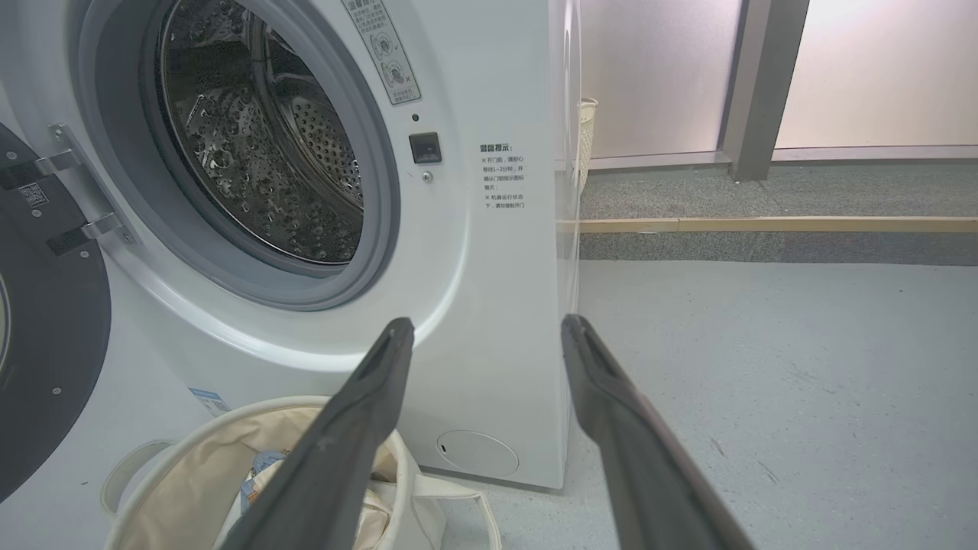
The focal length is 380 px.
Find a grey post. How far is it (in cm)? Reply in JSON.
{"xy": [756, 85], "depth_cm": 90.8}
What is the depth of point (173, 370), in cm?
58.0
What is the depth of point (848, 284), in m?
0.81
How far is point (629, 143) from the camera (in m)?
1.18
